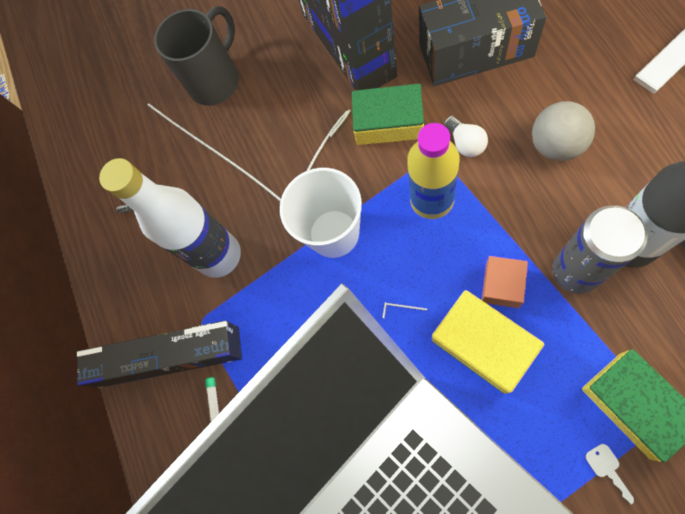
Input: Can you tell how far the bulb located at (x=467, y=137) is from the camera?
a) 92.1 centimetres
b) 62.3 centimetres
Output: b) 62.3 centimetres
Input: Can you tell how far the box located at (x=477, y=35) is from the camera?
a) 33.0 centimetres
b) 61.8 centimetres
Output: b) 61.8 centimetres
Input: Can you tell how far the can located at (x=599, y=248) is from the camera?
a) 46.6 centimetres
b) 21.1 centimetres
c) 31.4 centimetres
d) 14.2 centimetres
Output: a) 46.6 centimetres
